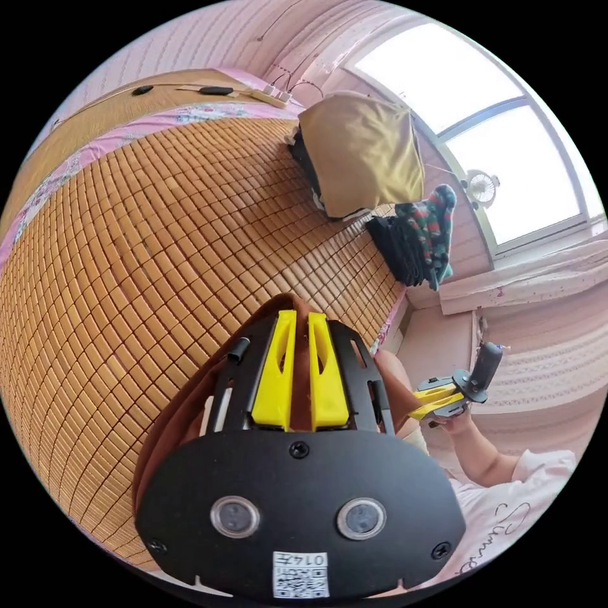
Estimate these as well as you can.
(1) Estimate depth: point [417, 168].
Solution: Approximately 36 centimeters
